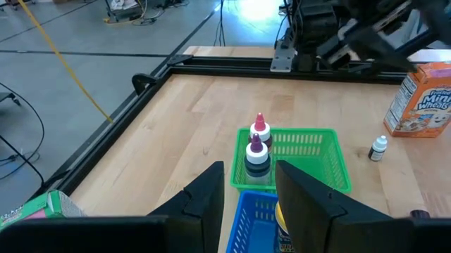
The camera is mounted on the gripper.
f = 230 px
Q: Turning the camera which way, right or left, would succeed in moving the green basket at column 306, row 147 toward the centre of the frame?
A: right
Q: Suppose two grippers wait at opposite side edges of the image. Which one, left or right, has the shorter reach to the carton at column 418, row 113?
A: right
